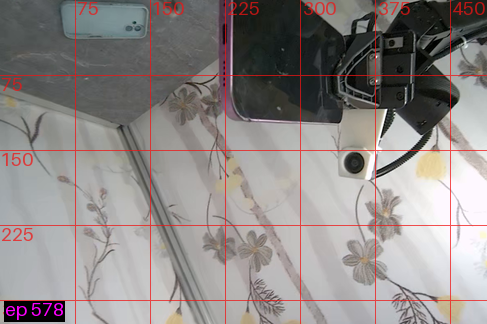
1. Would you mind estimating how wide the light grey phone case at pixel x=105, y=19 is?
It measures about 72 millimetres.
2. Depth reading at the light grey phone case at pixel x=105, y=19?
Close to 557 millimetres.
